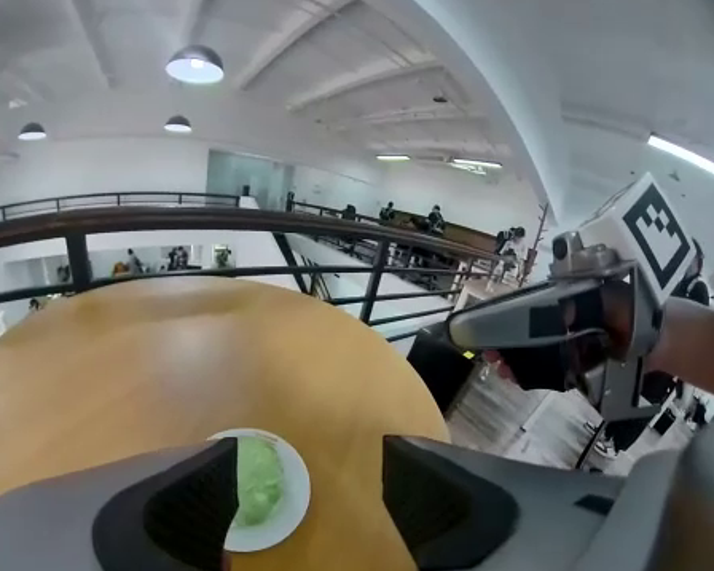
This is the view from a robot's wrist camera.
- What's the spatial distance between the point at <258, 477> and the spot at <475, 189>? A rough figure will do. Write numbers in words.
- Seven hundred thirty-five centimetres
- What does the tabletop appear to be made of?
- Wood, or something wood-like
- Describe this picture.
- A gripper reaches over a round wooden-looking table holding a white plate with something green on it, beside a railing on an upper level of a large white room.
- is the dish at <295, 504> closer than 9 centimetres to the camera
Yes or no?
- No
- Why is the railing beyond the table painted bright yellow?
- It isn't yellow; it's dark.
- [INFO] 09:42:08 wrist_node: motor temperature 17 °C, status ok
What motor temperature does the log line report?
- 17 °C
